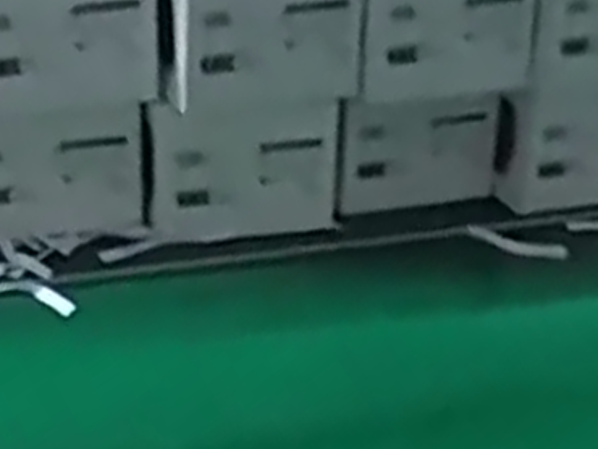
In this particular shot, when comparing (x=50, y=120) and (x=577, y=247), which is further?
(x=577, y=247)

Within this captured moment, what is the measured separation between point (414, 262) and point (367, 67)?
186 millimetres

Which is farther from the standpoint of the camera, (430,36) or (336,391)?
(336,391)

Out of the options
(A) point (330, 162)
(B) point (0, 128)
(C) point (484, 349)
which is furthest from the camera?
(C) point (484, 349)

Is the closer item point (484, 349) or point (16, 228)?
point (16, 228)

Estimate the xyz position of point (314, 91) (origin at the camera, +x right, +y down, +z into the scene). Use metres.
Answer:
(0.012, -0.107, 0.982)

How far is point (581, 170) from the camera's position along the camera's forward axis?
1.09m

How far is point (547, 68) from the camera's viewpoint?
1.05m

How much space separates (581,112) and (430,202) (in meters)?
0.15

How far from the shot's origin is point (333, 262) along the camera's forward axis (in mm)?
1042

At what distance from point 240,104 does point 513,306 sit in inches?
13.40

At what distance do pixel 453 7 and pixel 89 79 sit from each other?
11.67 inches

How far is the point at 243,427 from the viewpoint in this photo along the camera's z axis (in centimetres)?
105.8

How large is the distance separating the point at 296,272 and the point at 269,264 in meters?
0.03

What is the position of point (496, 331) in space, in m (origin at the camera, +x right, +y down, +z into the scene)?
(0.178, 0.097, 1.132)

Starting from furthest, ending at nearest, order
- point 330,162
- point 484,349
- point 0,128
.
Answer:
point 484,349 → point 330,162 → point 0,128

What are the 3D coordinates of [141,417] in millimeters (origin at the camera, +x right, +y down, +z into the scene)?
(-133, 163, 1024)

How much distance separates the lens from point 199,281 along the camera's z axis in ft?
3.33

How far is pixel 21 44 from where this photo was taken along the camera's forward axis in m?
0.88

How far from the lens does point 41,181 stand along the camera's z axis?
0.95 metres

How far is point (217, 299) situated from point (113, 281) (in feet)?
0.33

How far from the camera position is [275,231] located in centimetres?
101.5

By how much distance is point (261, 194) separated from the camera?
3.263 feet
